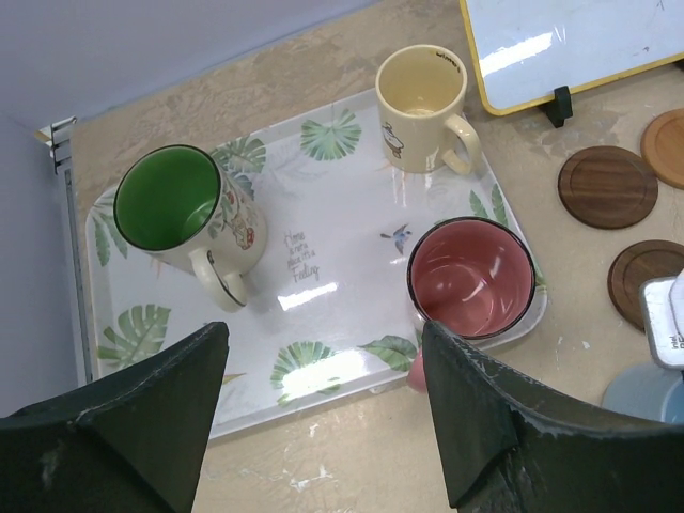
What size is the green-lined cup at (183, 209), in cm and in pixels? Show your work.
Actual size ≈ 14.3 cm
Edges: (129, 171), (257, 261)
Apparent size = √((257 − 129)² + (261 − 171)²) = 156 px
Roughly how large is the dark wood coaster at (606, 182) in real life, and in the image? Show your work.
Actual size ≈ 9.0 cm
Edges: (558, 187), (657, 187)
Apparent size = 657 − 558 = 99 px
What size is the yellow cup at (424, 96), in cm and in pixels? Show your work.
Actual size ≈ 11.8 cm
Edges: (417, 45), (435, 168)
Apparent size = √((435 − 417)² + (168 − 45)²) = 124 px
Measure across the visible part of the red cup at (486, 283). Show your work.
Actual size ≈ 8.6 cm
Edges: (414, 248), (529, 304)
Apparent size = √((529 − 414)² + (304 − 248)²) = 128 px
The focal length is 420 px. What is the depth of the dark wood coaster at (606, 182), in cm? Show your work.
Distance from the camera = focal length × actual size / apparent size = 420 × 9.0 / 99 = 38.2 cm
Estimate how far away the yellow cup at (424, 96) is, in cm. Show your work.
Distance from the camera = focal length × actual size / apparent size = 420 × 11.8 / 124 = 40.0 cm
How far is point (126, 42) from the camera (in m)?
0.505
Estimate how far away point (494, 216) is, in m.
0.417
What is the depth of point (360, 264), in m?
0.424
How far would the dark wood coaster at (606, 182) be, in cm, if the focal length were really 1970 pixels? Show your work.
Distance from the camera = focal length × actual size / apparent size = 1970 × 9.0 / 99 = 179.1 cm
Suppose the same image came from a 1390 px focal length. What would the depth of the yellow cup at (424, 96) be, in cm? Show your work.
Distance from the camera = focal length × actual size / apparent size = 1390 × 11.8 / 124 = 132.3 cm
